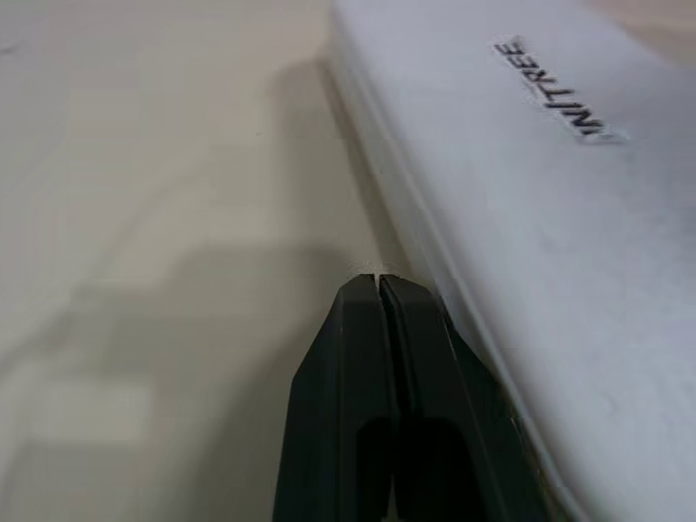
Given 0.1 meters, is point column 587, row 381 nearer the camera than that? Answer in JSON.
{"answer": true}

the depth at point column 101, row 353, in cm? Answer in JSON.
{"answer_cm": 9.8}

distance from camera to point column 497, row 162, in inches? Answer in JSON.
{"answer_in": 3.7}

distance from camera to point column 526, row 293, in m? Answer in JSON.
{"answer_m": 0.072}

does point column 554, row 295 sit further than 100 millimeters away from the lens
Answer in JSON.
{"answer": false}

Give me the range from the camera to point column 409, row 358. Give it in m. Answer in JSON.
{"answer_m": 0.063}

